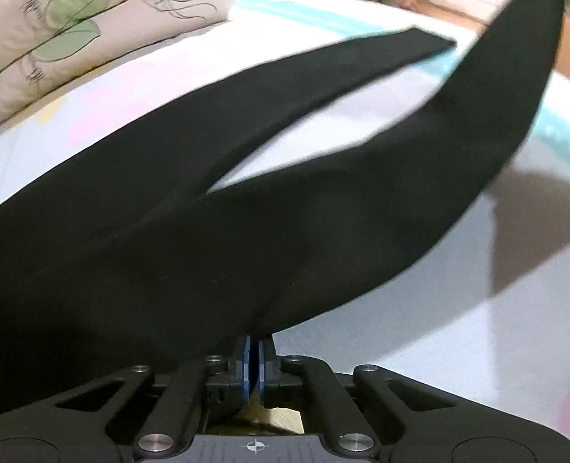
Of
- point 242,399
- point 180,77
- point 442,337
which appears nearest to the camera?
point 242,399

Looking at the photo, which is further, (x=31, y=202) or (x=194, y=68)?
(x=194, y=68)

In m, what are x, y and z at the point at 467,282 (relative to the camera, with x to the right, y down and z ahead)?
(0.100, 0.025, 0.163)

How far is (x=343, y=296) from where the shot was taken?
0.524 ft

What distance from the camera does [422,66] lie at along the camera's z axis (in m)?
0.367

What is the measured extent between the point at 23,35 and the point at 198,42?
329mm

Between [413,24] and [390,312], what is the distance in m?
0.616

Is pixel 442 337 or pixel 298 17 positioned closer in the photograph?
pixel 442 337

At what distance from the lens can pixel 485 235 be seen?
0.182 meters

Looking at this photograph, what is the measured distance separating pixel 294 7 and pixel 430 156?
0.629 meters

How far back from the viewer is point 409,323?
0.501 feet

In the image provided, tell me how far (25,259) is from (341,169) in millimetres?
237

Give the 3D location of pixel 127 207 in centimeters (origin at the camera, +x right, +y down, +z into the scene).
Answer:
(-11.2, -1.9, 22.4)

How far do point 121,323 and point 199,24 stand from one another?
635 millimetres

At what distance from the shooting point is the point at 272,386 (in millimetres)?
89

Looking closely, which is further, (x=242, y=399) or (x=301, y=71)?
(x=301, y=71)

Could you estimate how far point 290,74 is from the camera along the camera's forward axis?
34.7cm

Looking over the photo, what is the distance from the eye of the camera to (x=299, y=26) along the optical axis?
1.725 feet

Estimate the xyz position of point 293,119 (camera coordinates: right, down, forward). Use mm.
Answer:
(9, -99, 286)

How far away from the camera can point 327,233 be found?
177 millimetres

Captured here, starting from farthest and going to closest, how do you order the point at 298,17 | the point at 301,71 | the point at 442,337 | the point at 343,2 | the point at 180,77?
the point at 343,2, the point at 298,17, the point at 180,77, the point at 301,71, the point at 442,337

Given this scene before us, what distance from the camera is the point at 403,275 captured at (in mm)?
167

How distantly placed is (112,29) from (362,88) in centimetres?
47.9
